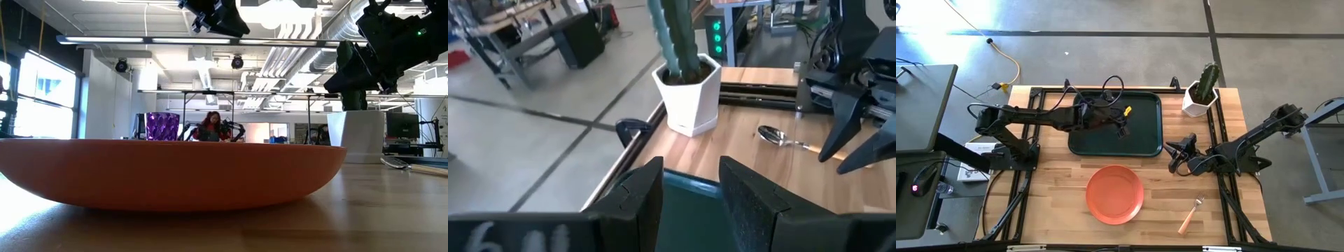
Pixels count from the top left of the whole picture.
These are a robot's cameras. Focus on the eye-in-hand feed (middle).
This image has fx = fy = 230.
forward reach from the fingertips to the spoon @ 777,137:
32.4 cm
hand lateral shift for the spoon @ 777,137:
19.6 cm to the right
